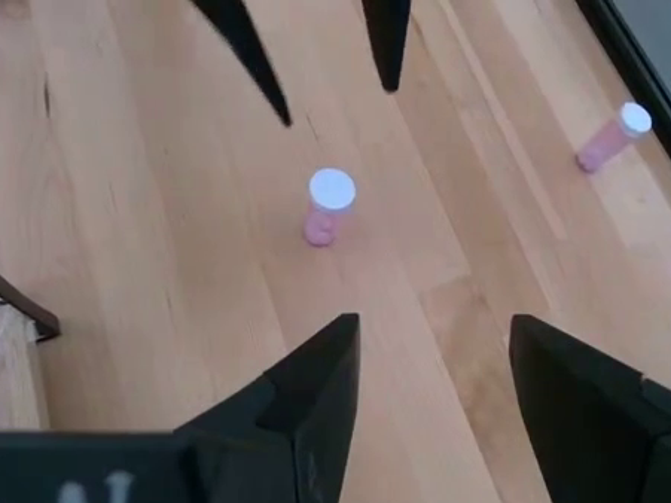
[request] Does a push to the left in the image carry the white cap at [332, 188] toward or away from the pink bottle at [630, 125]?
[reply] away from
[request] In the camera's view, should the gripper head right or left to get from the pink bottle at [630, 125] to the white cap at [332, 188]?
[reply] left
